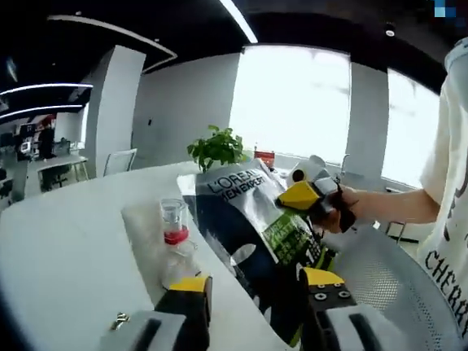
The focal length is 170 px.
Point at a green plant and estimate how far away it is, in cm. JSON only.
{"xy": [217, 148], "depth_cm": 98.9}
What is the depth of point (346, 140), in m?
2.117
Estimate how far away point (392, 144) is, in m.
1.853
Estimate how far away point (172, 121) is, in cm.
270.4
